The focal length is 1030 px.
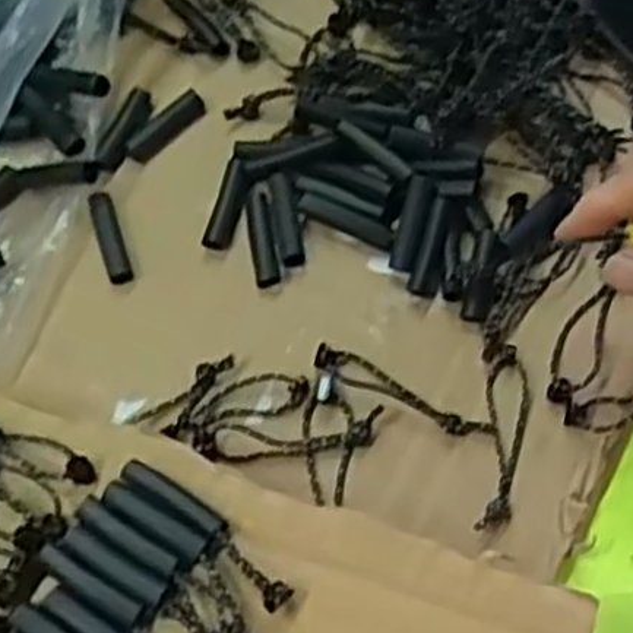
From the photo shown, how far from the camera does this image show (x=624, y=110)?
16.12 inches

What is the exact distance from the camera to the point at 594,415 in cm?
36.1

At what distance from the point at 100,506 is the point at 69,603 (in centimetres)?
3.0

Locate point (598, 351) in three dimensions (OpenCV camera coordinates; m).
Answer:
(0.103, 0.013, 0.367)

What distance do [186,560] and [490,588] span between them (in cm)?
9.6

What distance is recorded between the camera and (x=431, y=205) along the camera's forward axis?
387mm

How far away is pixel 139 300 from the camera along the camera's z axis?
1.297 ft

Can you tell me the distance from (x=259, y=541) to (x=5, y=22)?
8.54 inches

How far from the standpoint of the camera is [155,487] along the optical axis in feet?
1.111

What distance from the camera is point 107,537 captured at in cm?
33.7

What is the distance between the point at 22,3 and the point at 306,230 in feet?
0.422

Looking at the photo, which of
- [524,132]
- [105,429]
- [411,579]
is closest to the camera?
[411,579]

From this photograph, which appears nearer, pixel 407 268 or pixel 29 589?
pixel 29 589

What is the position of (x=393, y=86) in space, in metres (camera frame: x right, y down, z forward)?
(0.032, -0.093, 0.416)

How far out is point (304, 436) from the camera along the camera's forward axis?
368mm

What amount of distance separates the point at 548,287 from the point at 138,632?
18.7 centimetres

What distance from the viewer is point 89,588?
333 mm

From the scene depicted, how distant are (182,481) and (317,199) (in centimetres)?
12.1

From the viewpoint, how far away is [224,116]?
1.381ft

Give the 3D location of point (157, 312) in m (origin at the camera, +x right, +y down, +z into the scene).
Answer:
(-0.058, -0.002, 0.393)

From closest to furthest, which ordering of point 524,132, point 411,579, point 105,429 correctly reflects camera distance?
point 411,579
point 105,429
point 524,132

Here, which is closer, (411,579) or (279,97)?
(411,579)

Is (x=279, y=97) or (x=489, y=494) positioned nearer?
(x=489, y=494)
